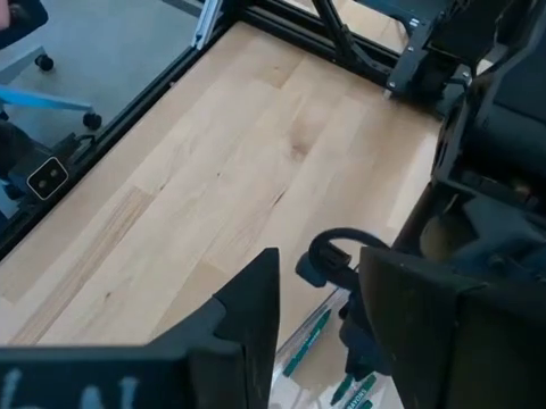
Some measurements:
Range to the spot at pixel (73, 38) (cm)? 172.2
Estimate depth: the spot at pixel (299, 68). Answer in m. 0.629
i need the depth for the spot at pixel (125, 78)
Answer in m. 1.637
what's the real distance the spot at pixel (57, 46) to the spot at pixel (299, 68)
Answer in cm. 154.3
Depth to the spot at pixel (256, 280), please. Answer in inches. 3.2
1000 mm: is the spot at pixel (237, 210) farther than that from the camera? No.
